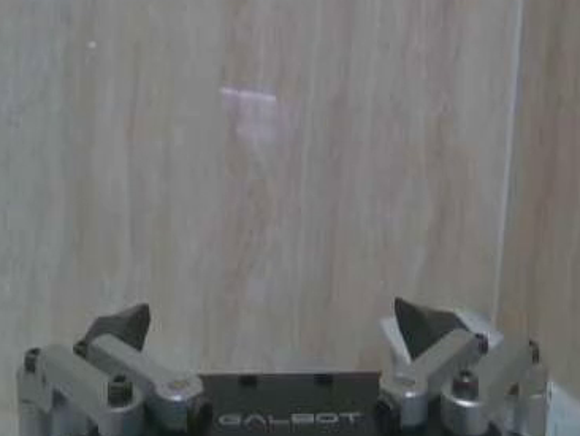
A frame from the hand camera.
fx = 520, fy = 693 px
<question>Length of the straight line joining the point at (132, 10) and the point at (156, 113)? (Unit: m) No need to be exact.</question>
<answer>0.08 meters</answer>
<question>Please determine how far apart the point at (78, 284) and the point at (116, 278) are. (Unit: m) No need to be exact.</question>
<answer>0.04 meters</answer>
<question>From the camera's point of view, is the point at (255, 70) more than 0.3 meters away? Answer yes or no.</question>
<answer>Yes</answer>
